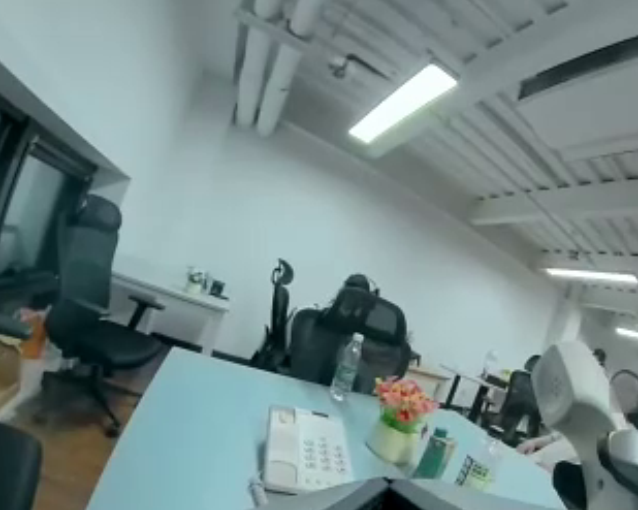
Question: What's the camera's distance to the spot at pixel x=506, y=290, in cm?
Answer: About 434.1 centimeters.

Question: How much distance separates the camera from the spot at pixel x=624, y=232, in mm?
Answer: About 2819 millimeters.

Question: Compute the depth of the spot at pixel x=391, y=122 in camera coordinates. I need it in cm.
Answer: About 237.3 centimeters.

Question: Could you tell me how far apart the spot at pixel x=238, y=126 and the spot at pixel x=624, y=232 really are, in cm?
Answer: About 475.4 centimeters.

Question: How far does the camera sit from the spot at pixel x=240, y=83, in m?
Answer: About 2.668 meters.

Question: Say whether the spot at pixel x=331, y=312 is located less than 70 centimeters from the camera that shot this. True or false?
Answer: False.

